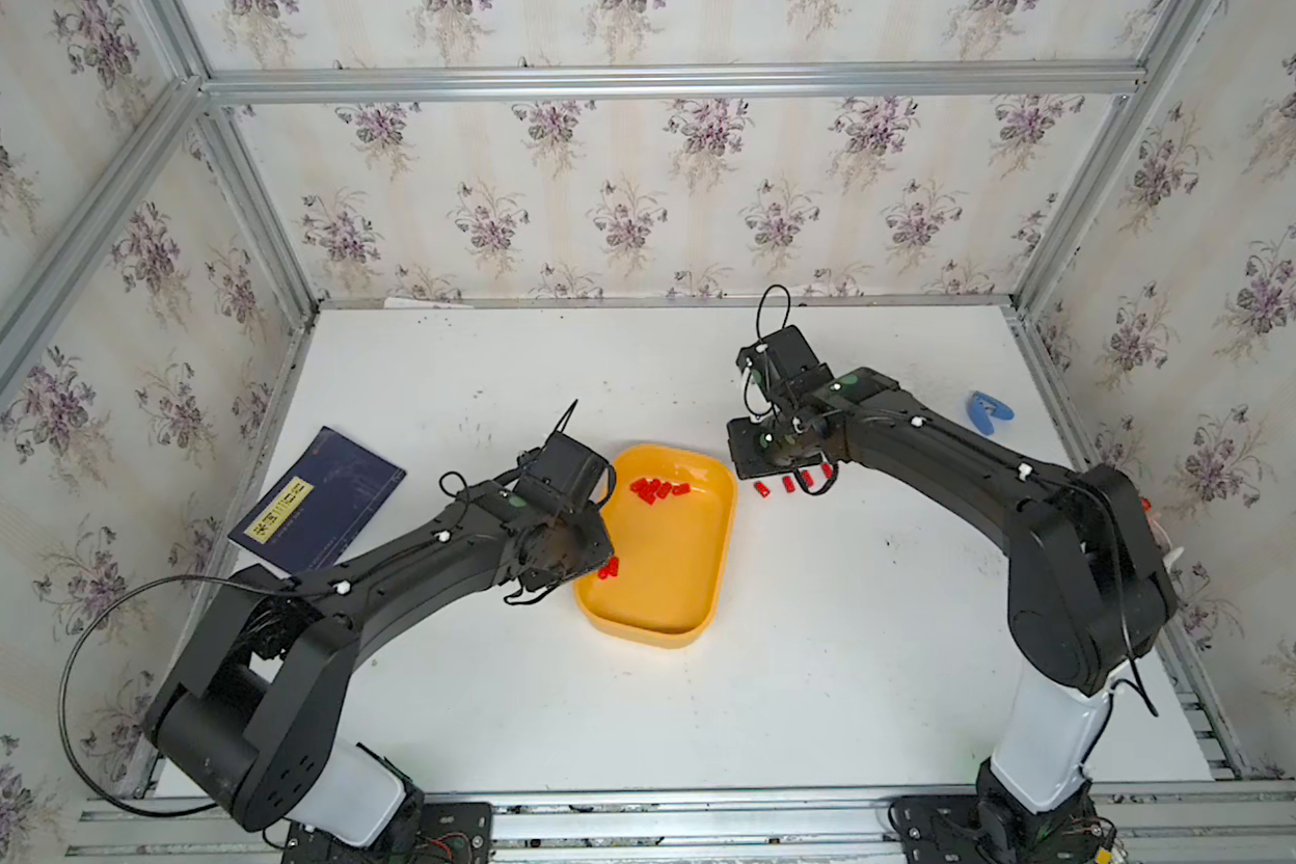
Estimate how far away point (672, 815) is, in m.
0.770
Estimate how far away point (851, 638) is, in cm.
88.6
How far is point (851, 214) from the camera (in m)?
1.162
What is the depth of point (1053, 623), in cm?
49.7
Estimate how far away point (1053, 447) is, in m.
1.071
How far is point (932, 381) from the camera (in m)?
1.134
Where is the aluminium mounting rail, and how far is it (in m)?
(1189, 838), 0.769 m
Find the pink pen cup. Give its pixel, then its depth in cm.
(1158, 531), 85.1 cm
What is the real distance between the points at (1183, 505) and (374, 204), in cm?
117.1
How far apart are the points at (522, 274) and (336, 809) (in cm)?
82.1
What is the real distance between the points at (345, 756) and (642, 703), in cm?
36.9
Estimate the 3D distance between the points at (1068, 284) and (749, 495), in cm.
63.8
